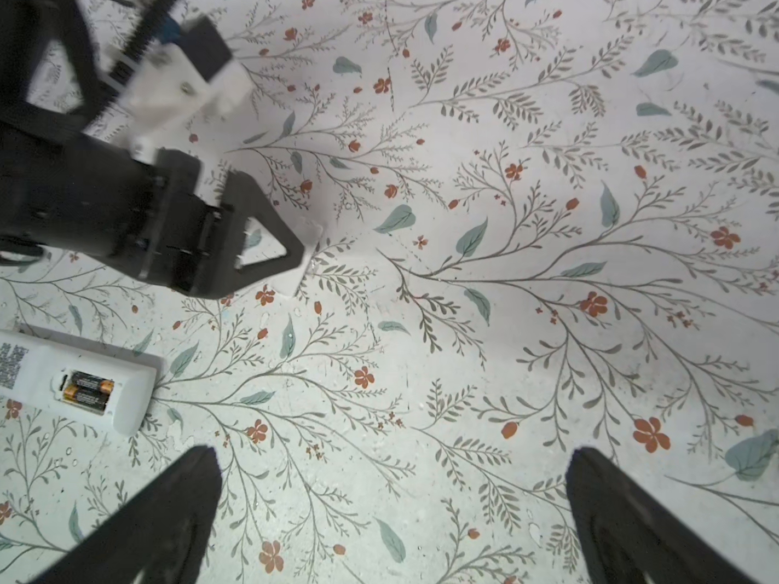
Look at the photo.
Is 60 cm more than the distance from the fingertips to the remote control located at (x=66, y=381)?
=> Yes
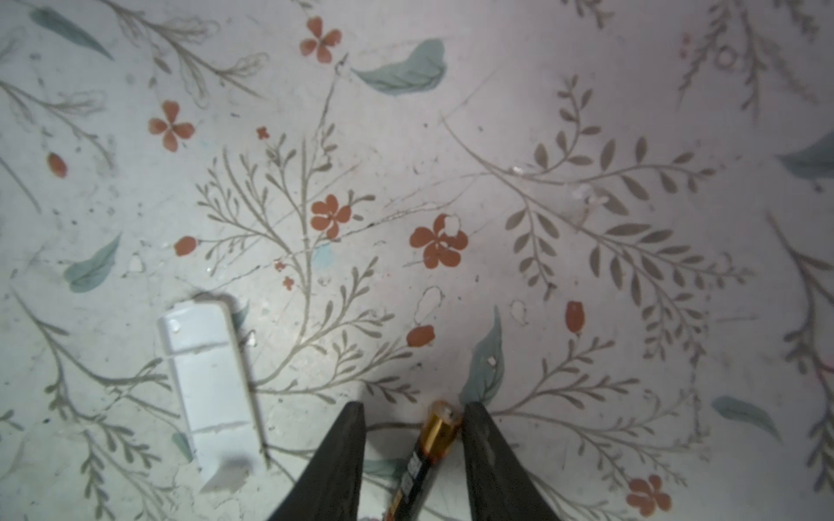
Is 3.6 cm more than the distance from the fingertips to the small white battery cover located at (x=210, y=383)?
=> No
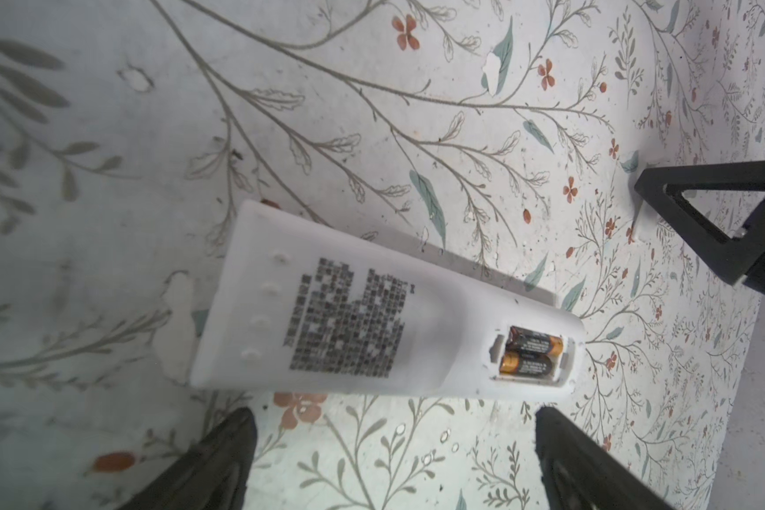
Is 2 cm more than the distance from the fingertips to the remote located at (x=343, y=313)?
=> No
